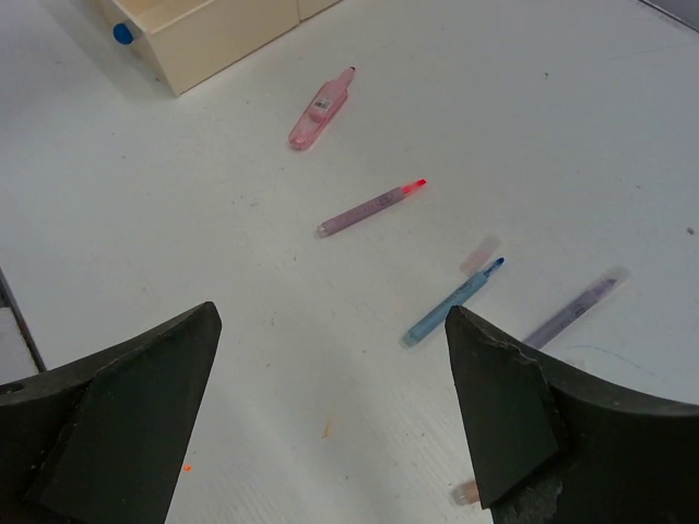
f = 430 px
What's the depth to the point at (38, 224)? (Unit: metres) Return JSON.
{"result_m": 0.376}
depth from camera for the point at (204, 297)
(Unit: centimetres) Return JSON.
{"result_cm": 34.2}
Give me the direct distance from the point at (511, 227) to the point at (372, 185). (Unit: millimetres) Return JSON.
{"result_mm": 126}
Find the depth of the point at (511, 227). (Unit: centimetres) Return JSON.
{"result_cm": 36.3}
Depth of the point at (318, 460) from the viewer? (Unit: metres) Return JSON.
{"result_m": 0.289}
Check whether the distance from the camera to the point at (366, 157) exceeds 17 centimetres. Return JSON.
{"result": true}
